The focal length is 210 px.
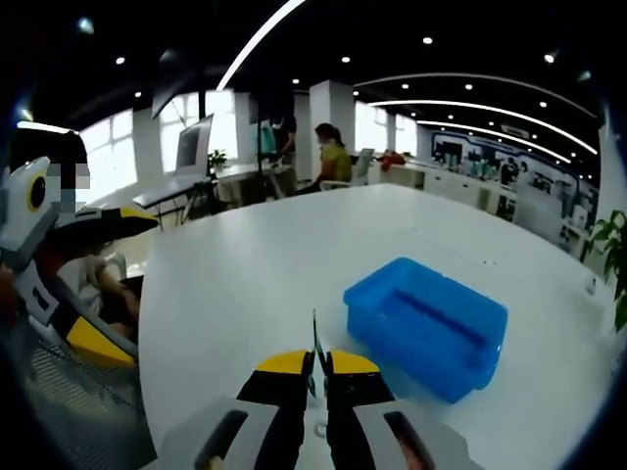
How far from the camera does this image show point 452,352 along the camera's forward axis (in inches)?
6.98

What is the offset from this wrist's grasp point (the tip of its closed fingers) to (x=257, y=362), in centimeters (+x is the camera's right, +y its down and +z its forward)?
(-6.5, 5.5, 6.2)

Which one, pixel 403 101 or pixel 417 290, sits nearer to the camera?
pixel 417 290

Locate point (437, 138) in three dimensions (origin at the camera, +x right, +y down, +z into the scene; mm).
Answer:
(3358, -3092, 4381)

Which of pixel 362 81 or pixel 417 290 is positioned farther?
pixel 362 81

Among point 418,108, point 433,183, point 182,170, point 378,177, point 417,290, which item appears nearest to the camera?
point 417,290

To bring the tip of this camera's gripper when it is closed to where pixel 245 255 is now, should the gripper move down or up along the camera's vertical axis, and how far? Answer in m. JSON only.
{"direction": "up", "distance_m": 0.053}

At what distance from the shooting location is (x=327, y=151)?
1818 millimetres

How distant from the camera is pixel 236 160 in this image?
153.53 inches

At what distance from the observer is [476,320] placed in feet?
0.612

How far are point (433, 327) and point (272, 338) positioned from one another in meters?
0.193

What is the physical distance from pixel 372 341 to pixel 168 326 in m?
0.262

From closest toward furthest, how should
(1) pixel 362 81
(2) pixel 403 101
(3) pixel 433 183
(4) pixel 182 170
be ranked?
(4) pixel 182 170 → (3) pixel 433 183 → (1) pixel 362 81 → (2) pixel 403 101

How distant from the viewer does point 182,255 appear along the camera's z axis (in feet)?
1.300

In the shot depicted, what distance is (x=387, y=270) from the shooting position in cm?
24.8

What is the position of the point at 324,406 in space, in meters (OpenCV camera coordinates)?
(0.008, 0.139, 0.147)

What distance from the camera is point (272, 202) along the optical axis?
2.369ft

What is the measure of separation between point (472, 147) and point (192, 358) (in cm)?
601.9

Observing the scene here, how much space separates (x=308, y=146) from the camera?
446.1 centimetres

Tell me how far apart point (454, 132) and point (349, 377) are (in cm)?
618.4

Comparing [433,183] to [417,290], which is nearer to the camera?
[417,290]

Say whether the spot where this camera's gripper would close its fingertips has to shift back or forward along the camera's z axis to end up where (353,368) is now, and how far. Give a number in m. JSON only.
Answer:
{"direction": "back", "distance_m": 0.045}

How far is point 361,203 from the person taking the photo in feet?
2.271

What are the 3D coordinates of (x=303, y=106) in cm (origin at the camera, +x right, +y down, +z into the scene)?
(-28.8, -339.6, 401.7)

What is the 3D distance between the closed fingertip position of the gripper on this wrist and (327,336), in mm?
102

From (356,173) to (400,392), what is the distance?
6.317 feet

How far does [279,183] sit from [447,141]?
15.938 feet
